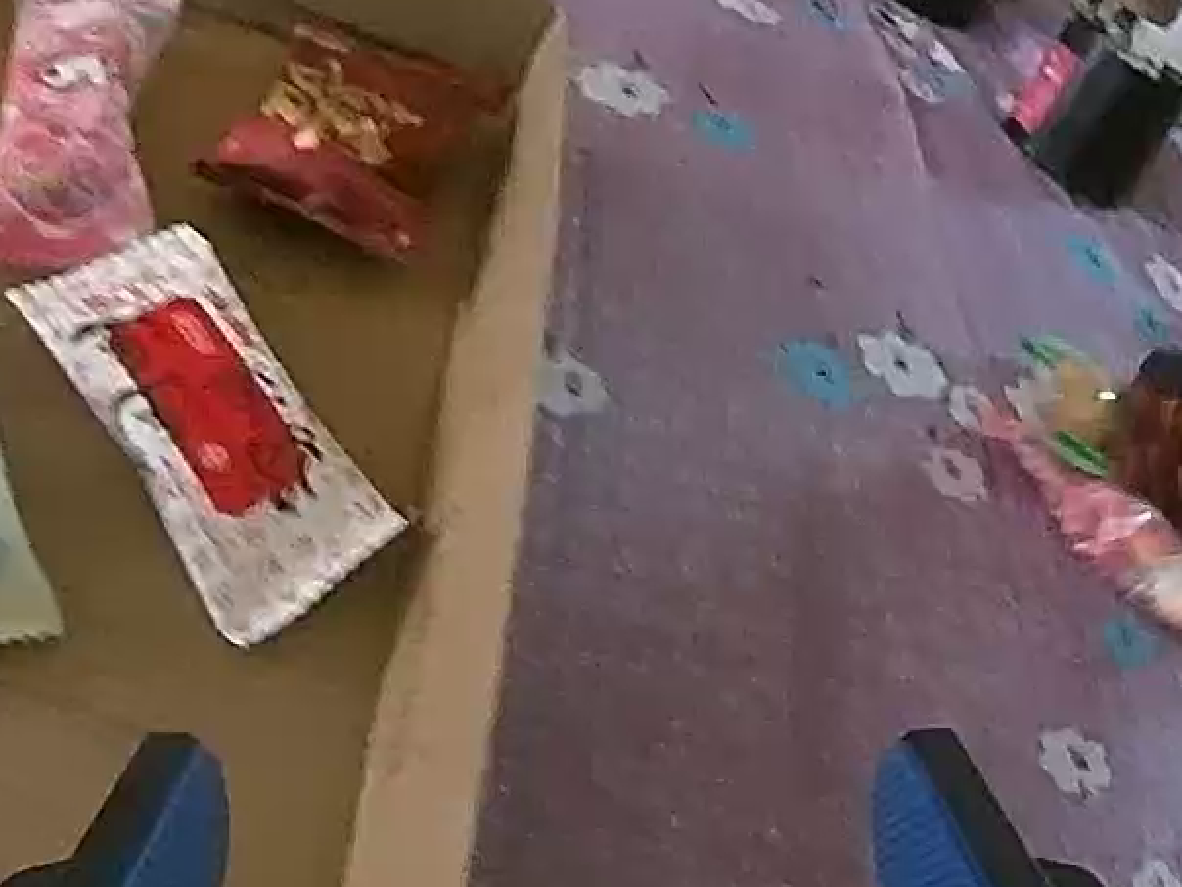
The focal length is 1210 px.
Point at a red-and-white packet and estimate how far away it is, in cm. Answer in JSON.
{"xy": [265, 506], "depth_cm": 19.6}
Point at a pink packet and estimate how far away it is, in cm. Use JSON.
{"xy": [57, 188], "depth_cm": 21.4}
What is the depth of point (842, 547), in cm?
26.0
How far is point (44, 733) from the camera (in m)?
0.167
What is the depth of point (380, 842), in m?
0.167
